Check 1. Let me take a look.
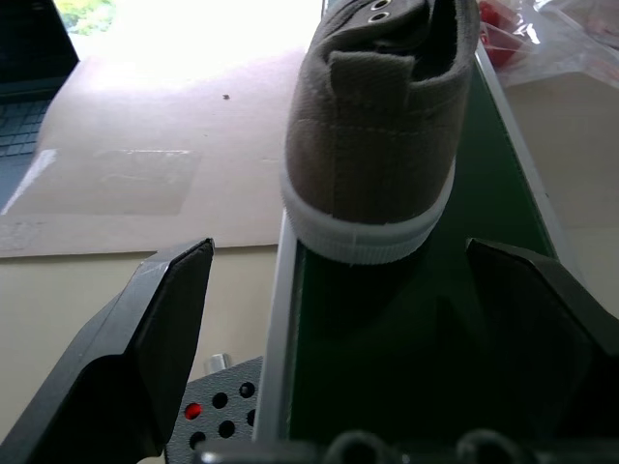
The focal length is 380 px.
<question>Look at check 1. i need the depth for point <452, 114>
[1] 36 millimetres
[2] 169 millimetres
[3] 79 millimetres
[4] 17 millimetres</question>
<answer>3</answer>
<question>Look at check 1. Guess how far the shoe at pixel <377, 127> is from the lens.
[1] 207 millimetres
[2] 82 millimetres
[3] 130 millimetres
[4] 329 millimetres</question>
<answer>2</answer>
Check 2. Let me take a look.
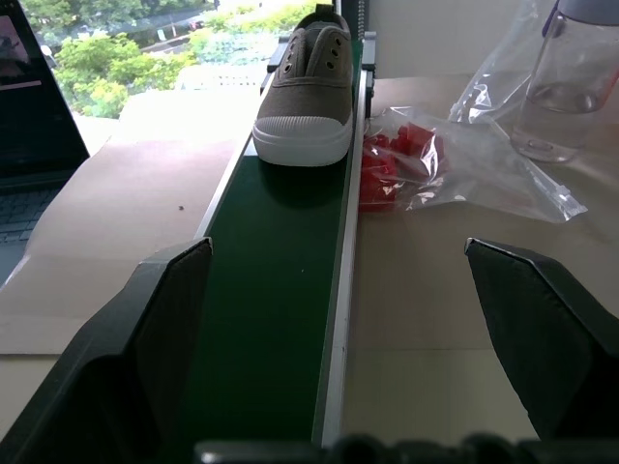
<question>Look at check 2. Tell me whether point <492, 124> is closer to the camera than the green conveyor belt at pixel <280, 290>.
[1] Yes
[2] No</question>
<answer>2</answer>
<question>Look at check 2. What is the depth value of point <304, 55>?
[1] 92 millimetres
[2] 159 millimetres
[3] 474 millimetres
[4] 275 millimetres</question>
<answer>4</answer>
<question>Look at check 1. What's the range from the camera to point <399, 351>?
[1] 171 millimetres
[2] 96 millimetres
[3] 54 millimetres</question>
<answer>2</answer>
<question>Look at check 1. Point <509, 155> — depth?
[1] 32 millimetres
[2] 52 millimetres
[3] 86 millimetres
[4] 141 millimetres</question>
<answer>4</answer>
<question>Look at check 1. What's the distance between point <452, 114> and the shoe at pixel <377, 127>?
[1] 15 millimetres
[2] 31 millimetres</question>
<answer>1</answer>
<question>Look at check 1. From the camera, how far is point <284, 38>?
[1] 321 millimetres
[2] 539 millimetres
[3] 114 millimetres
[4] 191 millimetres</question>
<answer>1</answer>
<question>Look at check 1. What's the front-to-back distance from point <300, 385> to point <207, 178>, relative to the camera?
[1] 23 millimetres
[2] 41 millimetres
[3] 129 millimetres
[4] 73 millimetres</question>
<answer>3</answer>
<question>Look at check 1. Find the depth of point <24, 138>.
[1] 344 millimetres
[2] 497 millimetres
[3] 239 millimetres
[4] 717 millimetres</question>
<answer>1</answer>
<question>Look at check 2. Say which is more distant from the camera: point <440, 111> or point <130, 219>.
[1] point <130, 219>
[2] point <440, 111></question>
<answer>2</answer>
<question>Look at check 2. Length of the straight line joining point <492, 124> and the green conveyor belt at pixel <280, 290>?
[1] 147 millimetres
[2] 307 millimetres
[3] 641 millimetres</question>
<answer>2</answer>
